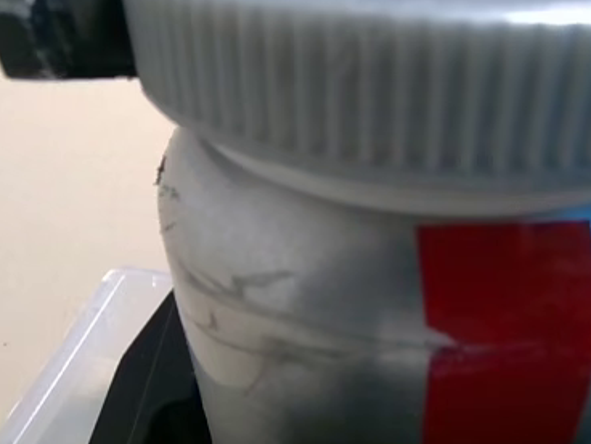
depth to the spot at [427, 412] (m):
0.06
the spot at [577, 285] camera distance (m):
0.05
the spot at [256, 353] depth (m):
0.06
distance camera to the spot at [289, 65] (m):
0.05
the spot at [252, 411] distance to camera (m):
0.07
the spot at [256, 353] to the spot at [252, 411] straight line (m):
0.01
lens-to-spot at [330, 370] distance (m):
0.06
